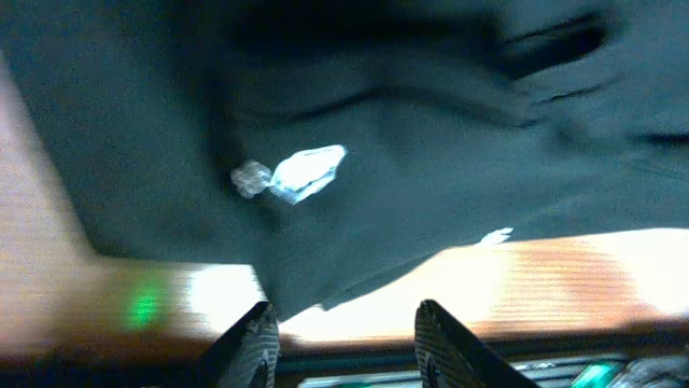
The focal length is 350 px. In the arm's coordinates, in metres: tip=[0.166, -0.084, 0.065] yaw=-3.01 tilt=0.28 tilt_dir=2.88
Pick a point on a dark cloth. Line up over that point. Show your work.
Dark cloth: pixel (501, 107)
Going straight down, the gripper lands at: (302, 182)
Gap right in the image ≈ 0.091 m
Gap up in the image ≈ 0.030 m
Image right, in the arm's axes = (cos(yaw), sin(yaw)) = (cos(-3.01), sin(-3.01)) = (-0.991, -0.131)
Image up, in the arm's axes = (-sin(yaw), cos(yaw)) = (0.131, -0.991)
Move = gap right × image right + gap up × image up = 0.091 × (-0.991, -0.131) + 0.030 × (0.131, -0.991) = (-0.086, -0.042) m
New position = tip + move = (0.166, -0.084) + (-0.086, -0.042) = (0.080, -0.126) m
Length of the move = √((-0.086)² + (-0.042)²) = 0.096 m
Lined up to begin with (within 0.02 m)? 0.096 ≥ 0.02, so no
